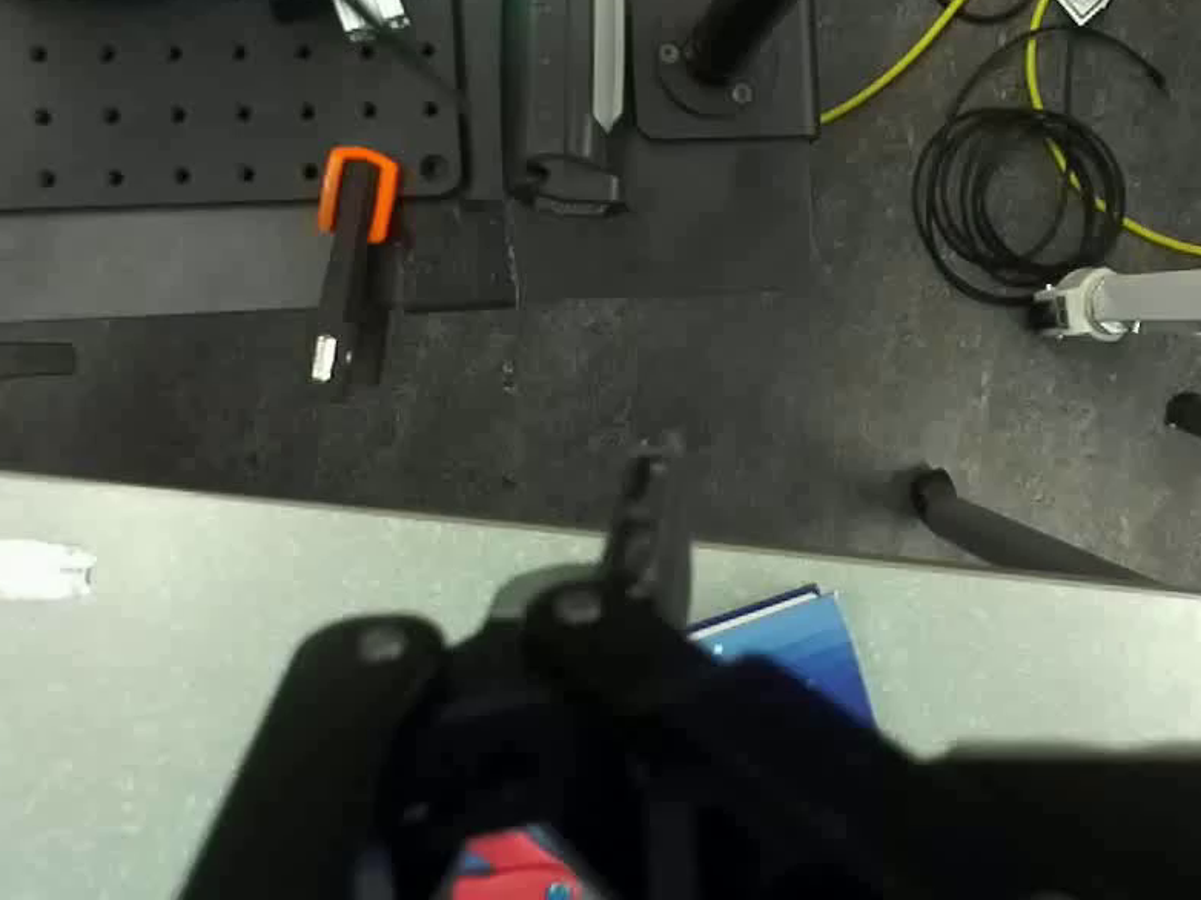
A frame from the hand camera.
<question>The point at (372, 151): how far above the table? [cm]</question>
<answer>Approx. 2.1 cm</answer>
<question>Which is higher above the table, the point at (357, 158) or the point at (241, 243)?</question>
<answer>The point at (357, 158)</answer>
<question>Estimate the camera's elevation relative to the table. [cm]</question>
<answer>Approx. 52.8 cm</answer>
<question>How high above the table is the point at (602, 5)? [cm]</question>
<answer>Approx. 2.1 cm</answer>
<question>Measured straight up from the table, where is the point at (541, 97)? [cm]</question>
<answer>Approx. 3.3 cm</answer>
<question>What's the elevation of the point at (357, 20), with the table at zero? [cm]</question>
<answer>Approx. 1.8 cm</answer>
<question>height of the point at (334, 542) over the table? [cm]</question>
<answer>Approx. 0.0 cm</answer>
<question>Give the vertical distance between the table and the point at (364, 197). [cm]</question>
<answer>Approx. 2.2 cm</answer>
